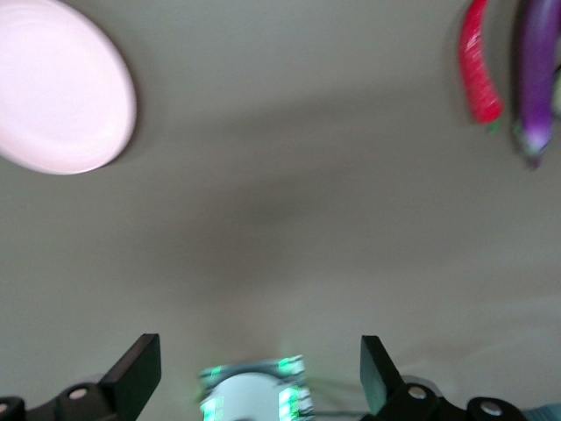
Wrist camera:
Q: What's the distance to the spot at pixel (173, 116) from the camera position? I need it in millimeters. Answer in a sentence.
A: The distance between the lens and the spot at pixel (173, 116) is 431 mm.
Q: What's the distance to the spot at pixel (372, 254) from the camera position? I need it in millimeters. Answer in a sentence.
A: The distance between the lens and the spot at pixel (372, 254) is 538 mm.
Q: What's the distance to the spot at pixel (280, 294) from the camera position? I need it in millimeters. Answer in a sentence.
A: The distance between the lens and the spot at pixel (280, 294) is 568 mm.
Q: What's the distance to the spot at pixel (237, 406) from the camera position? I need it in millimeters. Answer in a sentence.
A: The distance between the lens and the spot at pixel (237, 406) is 608 mm.
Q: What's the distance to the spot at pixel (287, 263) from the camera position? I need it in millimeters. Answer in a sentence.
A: The distance between the lens and the spot at pixel (287, 263) is 540 mm.
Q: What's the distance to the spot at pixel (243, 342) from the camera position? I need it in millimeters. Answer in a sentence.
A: The distance between the lens and the spot at pixel (243, 342) is 617 mm.
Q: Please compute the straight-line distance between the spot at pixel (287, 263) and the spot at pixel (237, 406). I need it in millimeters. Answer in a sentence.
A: The real-world distance between the spot at pixel (287, 263) and the spot at pixel (237, 406) is approximately 290 mm.
